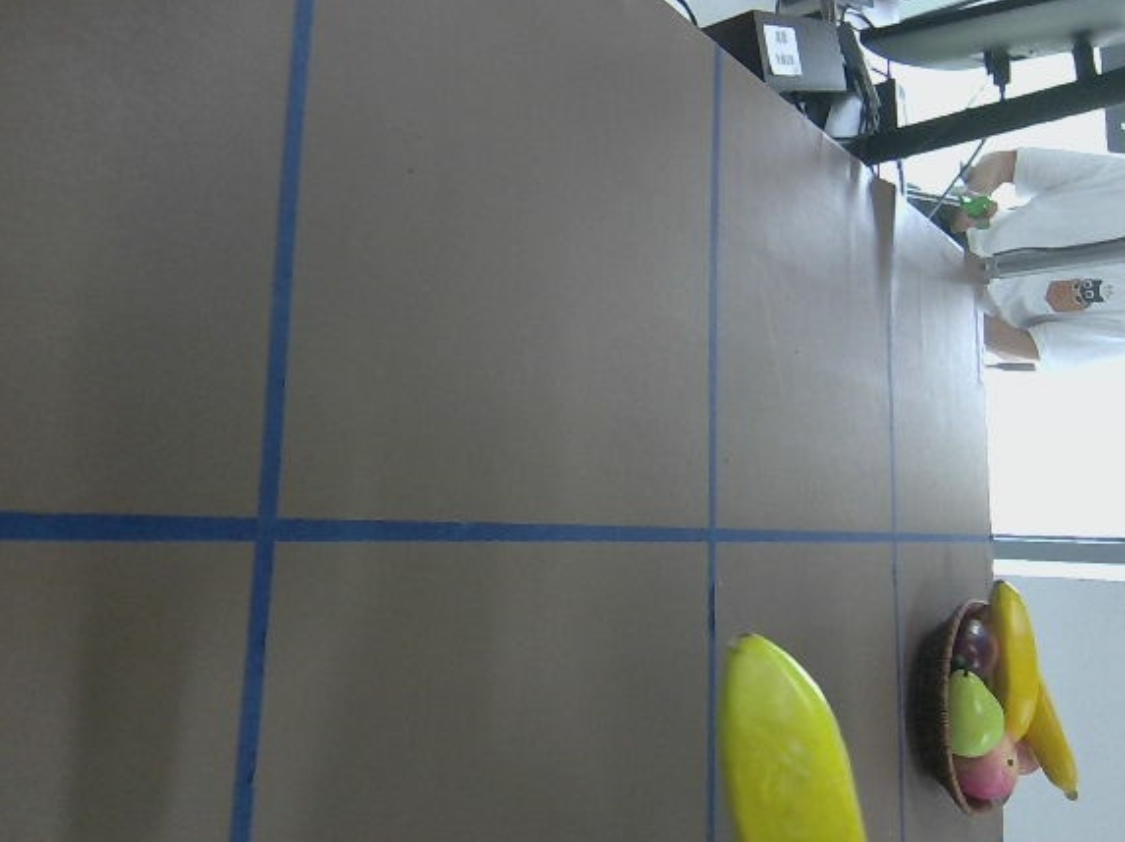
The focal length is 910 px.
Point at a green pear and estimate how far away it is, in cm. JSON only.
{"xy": [974, 709], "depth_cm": 92.9}
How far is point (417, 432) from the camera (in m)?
0.463
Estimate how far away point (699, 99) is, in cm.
71.6
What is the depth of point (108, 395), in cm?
34.5
